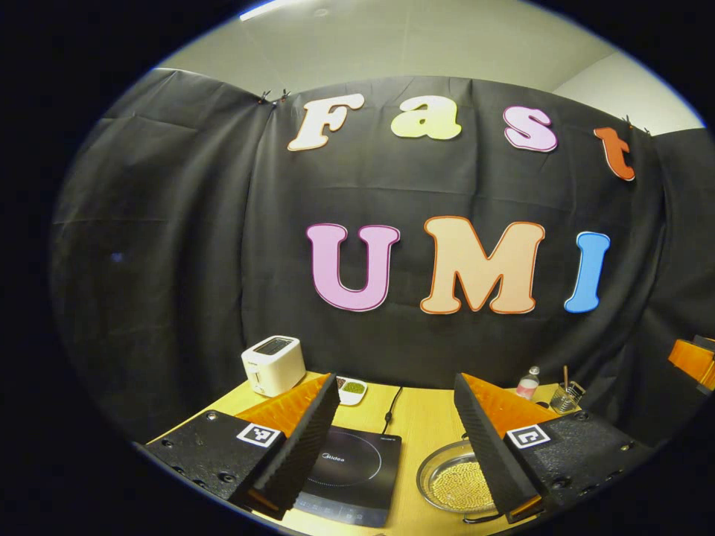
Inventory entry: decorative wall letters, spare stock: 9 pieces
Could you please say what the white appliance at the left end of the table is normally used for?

It looks like a toaster, which is normally used for toasting bread.

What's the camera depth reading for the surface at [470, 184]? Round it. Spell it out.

Fifty-four centimetres

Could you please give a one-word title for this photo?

Workspace

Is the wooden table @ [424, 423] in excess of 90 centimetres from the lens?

No

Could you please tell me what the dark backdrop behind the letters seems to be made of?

It seems to be made of fabric.

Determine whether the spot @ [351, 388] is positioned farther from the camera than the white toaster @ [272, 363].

Yes

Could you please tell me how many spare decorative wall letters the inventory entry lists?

The inventory entry lists 9 pieces.

